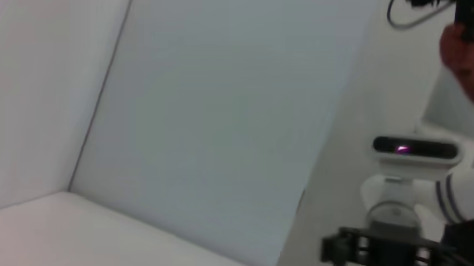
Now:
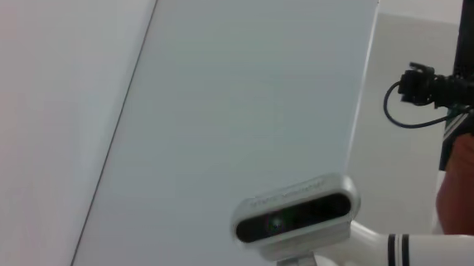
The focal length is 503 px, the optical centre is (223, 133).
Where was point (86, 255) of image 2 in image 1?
[119, 67]
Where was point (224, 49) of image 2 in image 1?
out of view
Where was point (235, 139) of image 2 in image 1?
out of view
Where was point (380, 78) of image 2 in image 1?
out of view
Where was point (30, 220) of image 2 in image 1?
[72, 32]
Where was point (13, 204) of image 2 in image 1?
[58, 17]
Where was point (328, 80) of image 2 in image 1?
out of view
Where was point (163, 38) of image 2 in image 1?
out of view
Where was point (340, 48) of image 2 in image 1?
out of view
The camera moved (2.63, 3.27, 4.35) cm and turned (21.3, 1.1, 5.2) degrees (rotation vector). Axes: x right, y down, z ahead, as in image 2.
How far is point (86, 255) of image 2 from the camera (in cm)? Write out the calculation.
Same point in image 1: (119, 67)
Lens distortion: small
Without the rotation = (119, 67) rotated by (-21.3, -1.1, -5.2) degrees = (109, 267)
Disparity in x = 109 - 86 = 23 px
Pixels from centre = 109 - 223 = -114 px
Depth = (focal length * move right - pixels from centre * move ahead) / disparity = (503 * 2.63 - (-114) * 4.35) / 23 = (1322.89 - (-495.9)) / 23 = 1818.79 / 23 = 79.1 cm
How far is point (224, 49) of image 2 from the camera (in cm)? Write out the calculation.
Same point in image 1: out of view, so can't triangulate
Depth: about 84.5 cm
